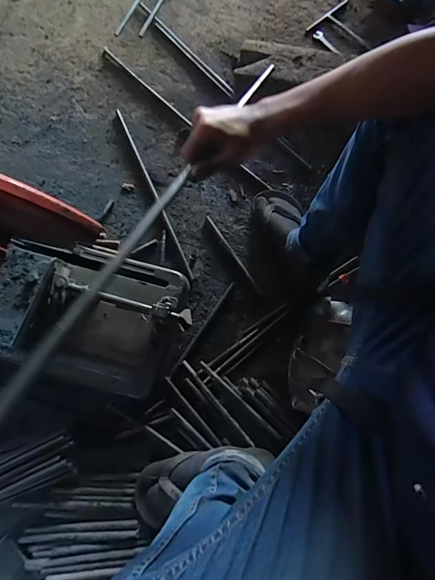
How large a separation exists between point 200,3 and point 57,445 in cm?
116.8

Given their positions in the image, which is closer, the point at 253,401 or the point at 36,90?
the point at 253,401

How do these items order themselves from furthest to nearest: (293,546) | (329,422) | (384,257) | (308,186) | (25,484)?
(308,186) > (25,484) > (384,257) > (329,422) > (293,546)

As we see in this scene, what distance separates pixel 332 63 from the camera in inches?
32.70

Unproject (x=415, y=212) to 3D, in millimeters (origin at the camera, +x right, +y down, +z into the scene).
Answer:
(256, -101, 440)

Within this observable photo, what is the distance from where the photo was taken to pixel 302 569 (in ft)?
1.134

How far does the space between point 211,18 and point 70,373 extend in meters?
0.994

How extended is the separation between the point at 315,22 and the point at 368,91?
77.7cm

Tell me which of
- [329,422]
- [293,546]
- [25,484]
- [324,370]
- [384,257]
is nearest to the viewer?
[293,546]

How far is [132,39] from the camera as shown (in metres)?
0.936

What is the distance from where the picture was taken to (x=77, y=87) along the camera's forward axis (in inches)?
36.07

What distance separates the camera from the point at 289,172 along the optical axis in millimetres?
835

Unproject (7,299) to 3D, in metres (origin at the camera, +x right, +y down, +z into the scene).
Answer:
(-0.416, 0.013, 0.738)

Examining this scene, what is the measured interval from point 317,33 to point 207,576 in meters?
1.169

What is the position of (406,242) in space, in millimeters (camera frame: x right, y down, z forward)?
(249, -64, 452)

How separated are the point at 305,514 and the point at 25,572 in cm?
60.5

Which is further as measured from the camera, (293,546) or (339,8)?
(339,8)

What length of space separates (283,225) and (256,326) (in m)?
0.225

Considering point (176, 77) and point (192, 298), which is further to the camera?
point (176, 77)

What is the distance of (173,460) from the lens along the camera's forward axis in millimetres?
691

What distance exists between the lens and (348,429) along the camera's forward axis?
39.8cm

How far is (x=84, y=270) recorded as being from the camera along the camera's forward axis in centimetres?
75.5

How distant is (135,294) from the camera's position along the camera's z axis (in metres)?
0.740
